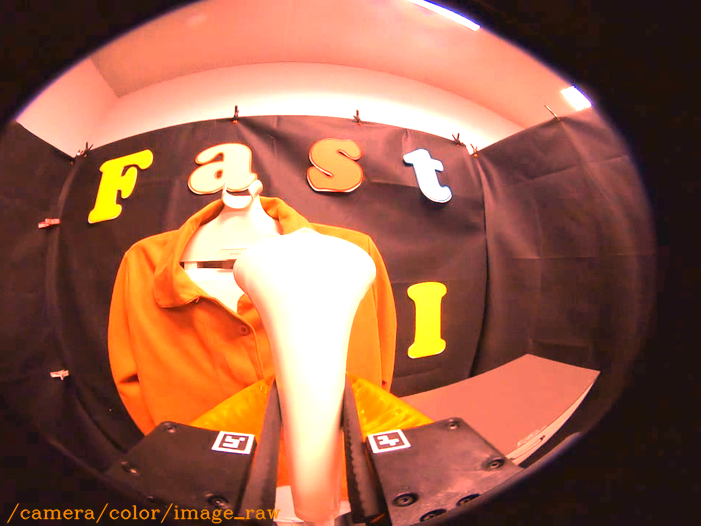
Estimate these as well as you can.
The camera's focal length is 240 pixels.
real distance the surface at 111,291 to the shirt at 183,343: 23 in.
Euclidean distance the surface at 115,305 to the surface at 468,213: 48 in.
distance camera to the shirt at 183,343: 9 in.
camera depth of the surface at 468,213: 39 in.
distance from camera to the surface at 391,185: 34 in.
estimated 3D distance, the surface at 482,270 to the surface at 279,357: 43 in.
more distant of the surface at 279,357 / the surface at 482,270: The surface at 482,270.
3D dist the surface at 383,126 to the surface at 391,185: 15 in.
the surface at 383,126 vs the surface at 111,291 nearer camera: The surface at 111,291.
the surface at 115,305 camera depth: 8 in.
